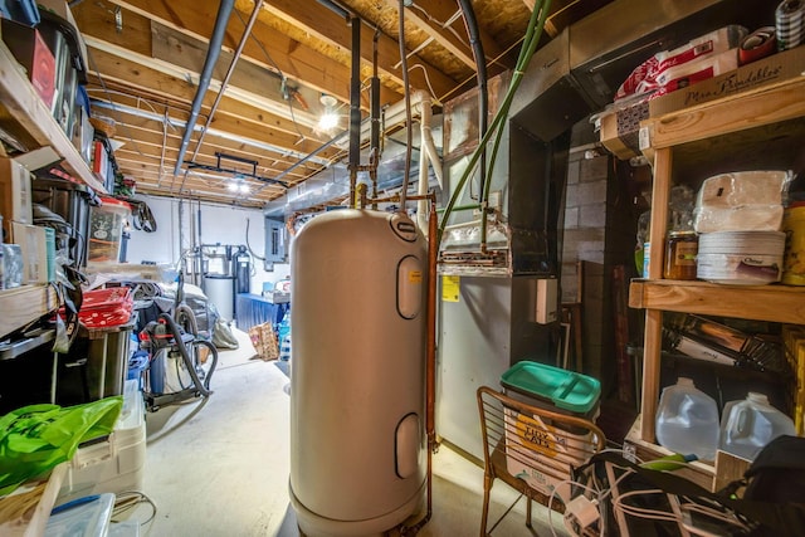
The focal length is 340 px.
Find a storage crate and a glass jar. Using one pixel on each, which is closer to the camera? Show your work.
Storage crate: pixel (545, 430), depth: about 106.3 cm
Glass jar: pixel (681, 255), depth: about 94.5 cm
Depths: 94.5 < 106.3
Closer to the camera: glass jar
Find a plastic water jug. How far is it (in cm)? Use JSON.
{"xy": [688, 420], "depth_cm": 105.7}
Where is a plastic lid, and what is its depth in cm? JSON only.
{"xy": [554, 385], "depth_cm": 121.6}
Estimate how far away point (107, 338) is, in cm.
148.6
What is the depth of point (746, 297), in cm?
84.4
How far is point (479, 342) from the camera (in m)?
1.697
